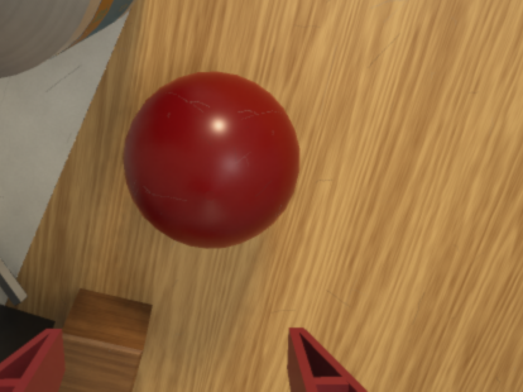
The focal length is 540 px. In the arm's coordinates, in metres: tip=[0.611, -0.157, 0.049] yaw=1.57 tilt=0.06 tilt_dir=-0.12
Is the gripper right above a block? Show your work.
Block: pixel (103, 343)
Going straight down, the gripper lands at: (189, 235)
Gap right in the image ≈ -0.039 m
Gap up in the image ≈ -0.065 m
Image right, in the arm's axes = (cos(yaw), sin(yaw)) = (cos(1.57), sin(1.57)) = (0.001, 1.000)
Image up, in the arm's axes = (-sin(yaw), cos(yaw)) = (-1.000, 0.001)
Move = gap right × image right + gap up × image up = -0.039 × (0.001, 1.000) + (-0.065) × (-1.000, 0.001) = (0.065, -0.039) m
Target = tip + move = (0.611, -0.157) + (0.065, -0.039) = (0.676, -0.196) m
Distance to move = √(0.065² + (-0.039)²) = 0.076 m
Lined up (within 0.02 m)? 0.076 ≥ 0.02, so no
